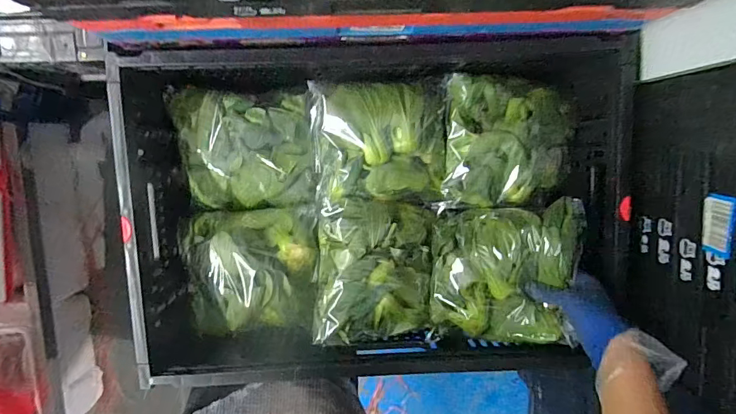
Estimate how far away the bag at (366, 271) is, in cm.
58.9
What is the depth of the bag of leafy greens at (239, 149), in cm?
58.9
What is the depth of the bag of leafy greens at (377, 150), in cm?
58.3
